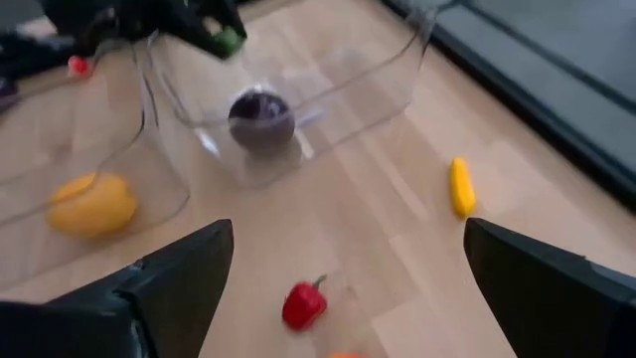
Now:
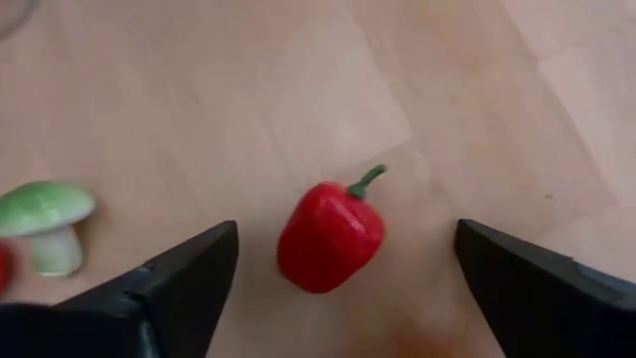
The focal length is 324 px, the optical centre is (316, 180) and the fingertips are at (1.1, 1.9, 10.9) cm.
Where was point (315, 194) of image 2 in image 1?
[298, 286]
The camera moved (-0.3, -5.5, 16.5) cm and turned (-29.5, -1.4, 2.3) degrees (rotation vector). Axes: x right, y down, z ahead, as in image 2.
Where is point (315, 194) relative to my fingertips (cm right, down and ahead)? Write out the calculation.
In image 1: (298, 286)
Lens distortion: small
Without the rotation = (298, 286) rotated by (29.5, 1.4, -2.3) degrees = (307, 115)
Shift in y = 115 - 194 = -79 px
Pixels from centre = 115 - 180 = -65 px
Depth = (focal length * move down - pixels from centre * move ahead) / shift = (324 * (-5.5) - (-65) * 16.5) / (-79) = (-1782 - (-1072.5)) / (-79) = -709.5 / (-79) = 9.0 cm
Right of the camera = (x - centre x) * depth / focal length = (315 - 316) * 9.0 / 324 = 0.0 cm
Down from the camera = (y - centre y) * depth / focal length = (194 - 180) * 9.0 / 324 = 0.4 cm
From the fingertips = (right, down, depth) - fingertips = (0.0, 0.4, 9.0) - (1.1, 1.9, 10.9) = (-1.1, -1.5, -1.9) cm
Would closing now pinch that exact spot? no
